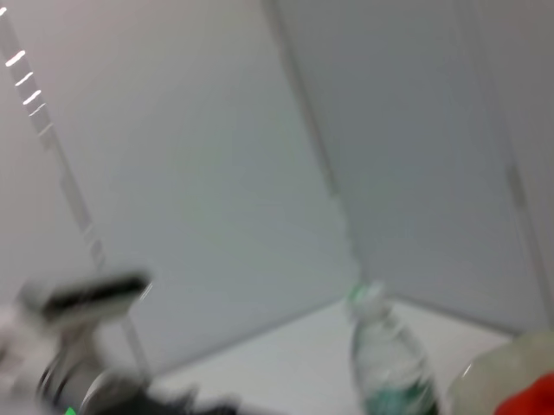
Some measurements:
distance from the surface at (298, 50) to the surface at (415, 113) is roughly 28.3 centimetres
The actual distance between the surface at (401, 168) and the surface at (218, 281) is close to 34.6 centimetres.
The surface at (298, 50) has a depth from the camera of 85.1 centimetres.
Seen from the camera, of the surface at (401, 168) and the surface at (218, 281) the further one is the surface at (218, 281).
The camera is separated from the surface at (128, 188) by 79.8 centimetres.
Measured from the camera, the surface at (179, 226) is 82.7 centimetres away.
